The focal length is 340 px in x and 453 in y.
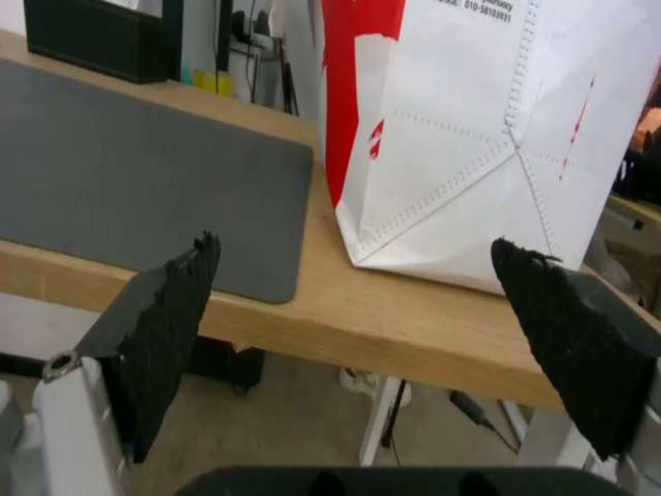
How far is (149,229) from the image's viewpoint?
0.242 metres

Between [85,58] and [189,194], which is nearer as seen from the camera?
[189,194]

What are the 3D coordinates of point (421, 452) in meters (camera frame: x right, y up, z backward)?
(0.314, -0.537, -1.144)

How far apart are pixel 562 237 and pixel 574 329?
216 millimetres

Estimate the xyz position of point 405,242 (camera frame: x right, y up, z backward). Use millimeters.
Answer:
(59, 2, -262)

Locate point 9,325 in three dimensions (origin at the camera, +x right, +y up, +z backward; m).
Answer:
(-0.984, -0.185, -1.011)

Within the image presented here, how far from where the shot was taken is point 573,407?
88mm

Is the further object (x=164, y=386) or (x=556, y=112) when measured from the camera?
(x=556, y=112)

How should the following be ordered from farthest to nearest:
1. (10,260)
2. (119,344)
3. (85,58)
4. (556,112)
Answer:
(85,58), (556,112), (10,260), (119,344)

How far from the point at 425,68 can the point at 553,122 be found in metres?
0.100

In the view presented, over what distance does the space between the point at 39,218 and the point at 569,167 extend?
0.382 meters

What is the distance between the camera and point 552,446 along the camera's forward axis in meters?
0.352

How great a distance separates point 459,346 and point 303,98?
2.634m

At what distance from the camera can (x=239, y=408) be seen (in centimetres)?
110.1

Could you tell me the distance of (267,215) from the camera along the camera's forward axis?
0.306 metres

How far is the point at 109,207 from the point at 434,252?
0.253m

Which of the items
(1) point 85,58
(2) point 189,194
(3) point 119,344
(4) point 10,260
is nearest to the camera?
(3) point 119,344

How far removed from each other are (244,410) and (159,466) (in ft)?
0.886

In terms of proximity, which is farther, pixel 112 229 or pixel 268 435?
pixel 268 435

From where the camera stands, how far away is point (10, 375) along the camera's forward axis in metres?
0.989

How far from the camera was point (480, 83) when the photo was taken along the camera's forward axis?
9.23 inches

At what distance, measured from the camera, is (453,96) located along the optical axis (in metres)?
0.237

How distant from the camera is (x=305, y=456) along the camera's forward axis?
1.038 m
